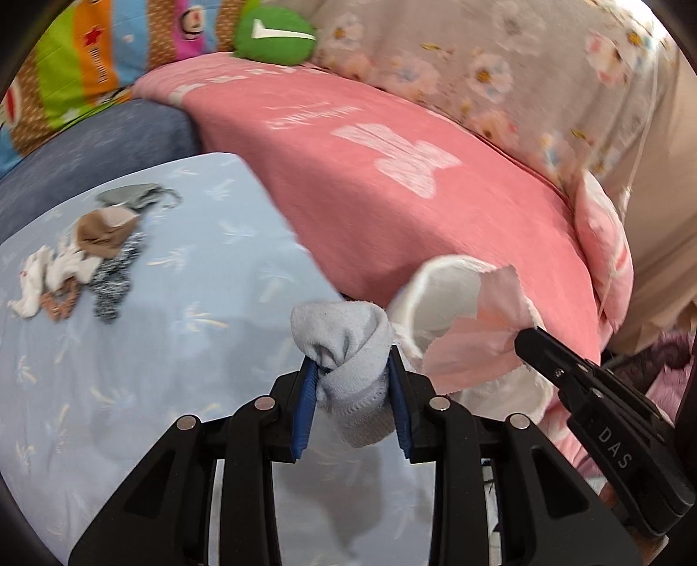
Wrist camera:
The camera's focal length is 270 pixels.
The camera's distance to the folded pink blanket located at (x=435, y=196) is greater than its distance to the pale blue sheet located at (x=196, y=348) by 199 mm.
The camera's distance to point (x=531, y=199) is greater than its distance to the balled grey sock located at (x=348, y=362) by 479 mm.
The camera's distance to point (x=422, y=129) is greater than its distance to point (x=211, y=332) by 390 mm.
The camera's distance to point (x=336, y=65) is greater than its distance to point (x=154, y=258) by 596 mm.
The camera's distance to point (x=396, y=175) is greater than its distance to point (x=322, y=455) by 208 mm.
